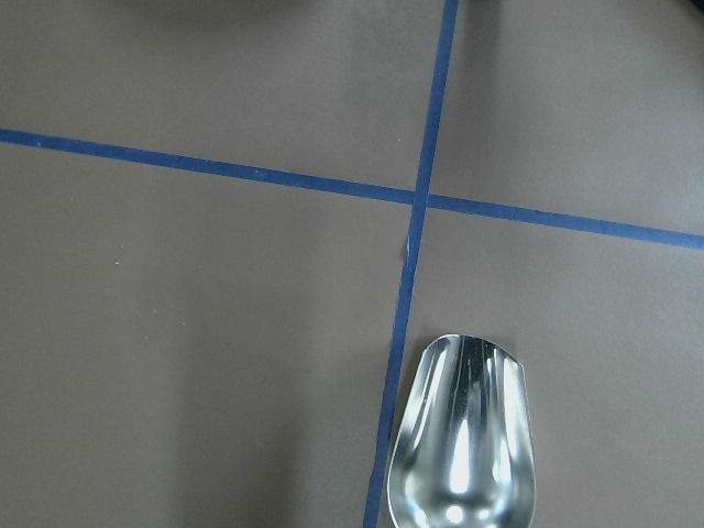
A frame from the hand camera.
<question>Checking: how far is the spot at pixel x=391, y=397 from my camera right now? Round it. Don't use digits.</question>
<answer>Fifteen inches</answer>
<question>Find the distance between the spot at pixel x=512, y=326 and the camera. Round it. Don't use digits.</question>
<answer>Fifteen inches</answer>
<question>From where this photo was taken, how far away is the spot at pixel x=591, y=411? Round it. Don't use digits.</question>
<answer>Fifteen inches</answer>
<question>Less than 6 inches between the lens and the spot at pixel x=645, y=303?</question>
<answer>No</answer>
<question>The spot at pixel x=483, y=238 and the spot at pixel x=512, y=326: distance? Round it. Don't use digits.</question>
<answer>Three inches</answer>
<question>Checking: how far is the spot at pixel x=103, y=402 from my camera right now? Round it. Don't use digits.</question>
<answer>Fifteen inches</answer>
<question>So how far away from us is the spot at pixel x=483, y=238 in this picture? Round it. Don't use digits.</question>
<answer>Fifteen inches</answer>
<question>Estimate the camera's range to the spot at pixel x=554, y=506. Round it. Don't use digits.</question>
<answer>Fifteen inches</answer>
